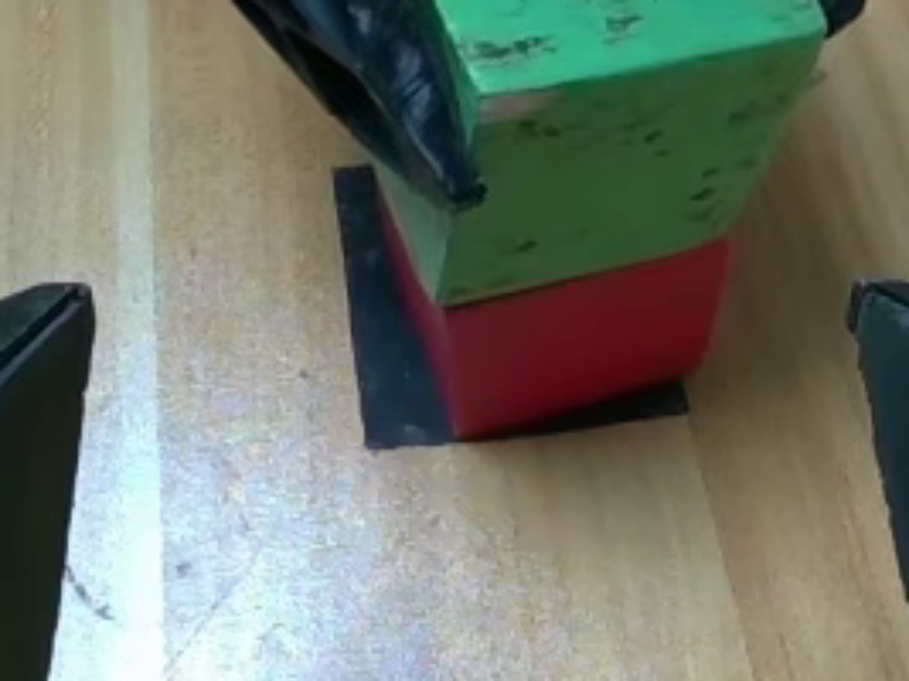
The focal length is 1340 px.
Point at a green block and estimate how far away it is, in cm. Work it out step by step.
Location: (634, 25)
Edge pixels: (452, 62), (817, 12)
Apparent size = √((817 − 452)² + (62 − 12)²) = 368 px
True size ≈ 3.9 cm
Depth = focal length × true size ÷ apparent size = 1340 × 3.9 ÷ 368 = 14.2 cm
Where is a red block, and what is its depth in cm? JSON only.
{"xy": [536, 355], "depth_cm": 18.8}
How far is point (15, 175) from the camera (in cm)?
24.4
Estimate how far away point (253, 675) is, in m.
0.189
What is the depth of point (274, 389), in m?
0.214
